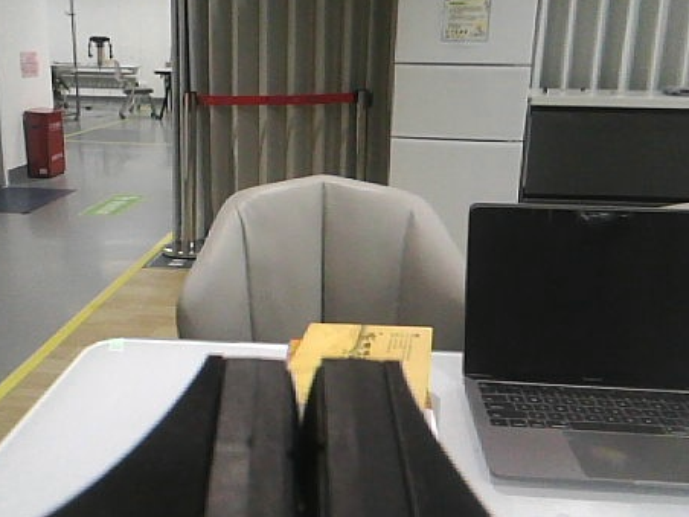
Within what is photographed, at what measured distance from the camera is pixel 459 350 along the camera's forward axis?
1.157m

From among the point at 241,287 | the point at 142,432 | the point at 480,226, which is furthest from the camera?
the point at 241,287

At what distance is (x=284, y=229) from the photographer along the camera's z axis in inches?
49.15

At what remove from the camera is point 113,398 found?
827 millimetres

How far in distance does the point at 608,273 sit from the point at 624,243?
0.126 feet

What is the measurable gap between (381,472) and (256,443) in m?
0.016

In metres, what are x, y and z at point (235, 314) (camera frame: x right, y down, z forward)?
(-0.175, 0.090, 1.191)

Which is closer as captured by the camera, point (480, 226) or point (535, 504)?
point (535, 504)

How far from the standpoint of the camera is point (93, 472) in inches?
27.10

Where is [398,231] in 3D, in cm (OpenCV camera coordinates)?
(8.9, -4.6, 124.3)

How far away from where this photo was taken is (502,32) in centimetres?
320.2

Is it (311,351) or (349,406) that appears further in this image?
(311,351)

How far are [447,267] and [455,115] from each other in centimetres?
225.0

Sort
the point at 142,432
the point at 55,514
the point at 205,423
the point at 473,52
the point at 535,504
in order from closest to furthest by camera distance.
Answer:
the point at 55,514
the point at 205,423
the point at 535,504
the point at 142,432
the point at 473,52

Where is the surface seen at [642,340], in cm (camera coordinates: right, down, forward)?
(34.1, 9.4, 88.7)

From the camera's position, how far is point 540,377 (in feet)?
2.927

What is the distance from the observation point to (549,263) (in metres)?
0.878

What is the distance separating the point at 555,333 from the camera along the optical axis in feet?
2.910

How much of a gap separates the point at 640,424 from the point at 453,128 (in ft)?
8.705

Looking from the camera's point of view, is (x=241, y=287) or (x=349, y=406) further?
(x=241, y=287)

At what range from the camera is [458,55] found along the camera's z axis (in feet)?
10.642

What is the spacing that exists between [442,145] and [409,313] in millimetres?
2251

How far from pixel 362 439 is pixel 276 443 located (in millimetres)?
10
